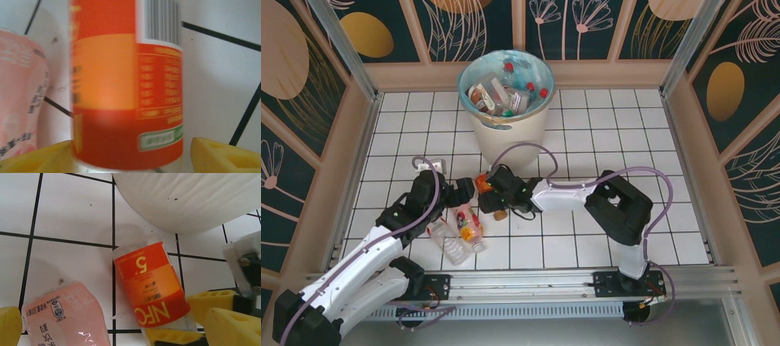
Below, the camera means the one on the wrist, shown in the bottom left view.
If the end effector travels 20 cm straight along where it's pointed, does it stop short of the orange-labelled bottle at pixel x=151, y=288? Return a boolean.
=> false
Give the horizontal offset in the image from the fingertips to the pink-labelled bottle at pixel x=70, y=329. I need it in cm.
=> left by 3 cm
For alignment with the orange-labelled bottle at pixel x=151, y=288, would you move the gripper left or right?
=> right
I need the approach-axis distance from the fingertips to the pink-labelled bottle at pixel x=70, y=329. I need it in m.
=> about 0.04 m
